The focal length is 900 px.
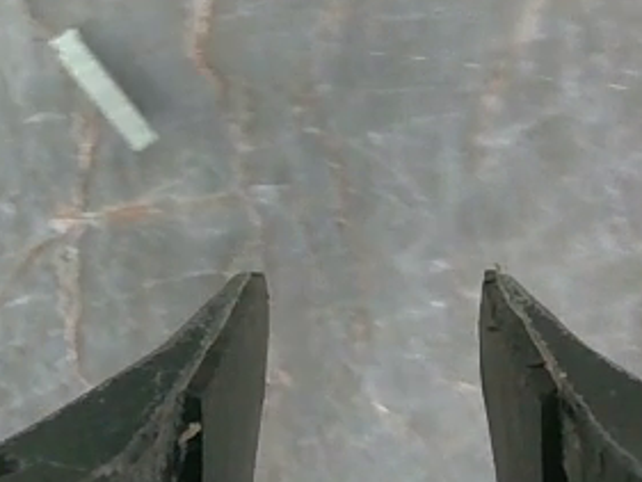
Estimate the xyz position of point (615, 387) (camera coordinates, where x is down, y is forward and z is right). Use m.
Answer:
(0.016, 0.095, 0.032)

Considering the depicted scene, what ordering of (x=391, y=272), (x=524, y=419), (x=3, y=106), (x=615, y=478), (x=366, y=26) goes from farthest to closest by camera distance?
(x=391, y=272) → (x=366, y=26) → (x=3, y=106) → (x=524, y=419) → (x=615, y=478)

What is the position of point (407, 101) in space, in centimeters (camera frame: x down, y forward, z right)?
(-3.5, 22.0, 2.2)

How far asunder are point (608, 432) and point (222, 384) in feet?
0.140

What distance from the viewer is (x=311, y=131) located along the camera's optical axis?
0.703 ft

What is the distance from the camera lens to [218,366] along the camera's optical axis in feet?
0.345

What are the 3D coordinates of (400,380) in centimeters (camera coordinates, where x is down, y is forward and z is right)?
(3.9, 25.6, 2.3)

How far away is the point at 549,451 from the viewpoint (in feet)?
0.275

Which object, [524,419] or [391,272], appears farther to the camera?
[391,272]

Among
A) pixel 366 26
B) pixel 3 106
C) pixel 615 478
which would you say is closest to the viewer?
pixel 615 478

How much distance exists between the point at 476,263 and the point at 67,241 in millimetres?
109

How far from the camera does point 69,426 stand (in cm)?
9.0

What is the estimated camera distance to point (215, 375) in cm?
10.2

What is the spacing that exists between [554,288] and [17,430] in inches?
5.92

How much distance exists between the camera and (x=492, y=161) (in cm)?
23.6

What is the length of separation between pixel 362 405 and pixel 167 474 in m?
0.181

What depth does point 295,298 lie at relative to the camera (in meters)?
0.232

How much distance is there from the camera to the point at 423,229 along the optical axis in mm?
237

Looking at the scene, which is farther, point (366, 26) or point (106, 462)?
point (366, 26)

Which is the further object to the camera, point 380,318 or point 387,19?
point 380,318

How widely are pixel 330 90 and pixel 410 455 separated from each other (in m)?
0.118

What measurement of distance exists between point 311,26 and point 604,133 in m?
0.094

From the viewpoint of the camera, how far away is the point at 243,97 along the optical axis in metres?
0.205
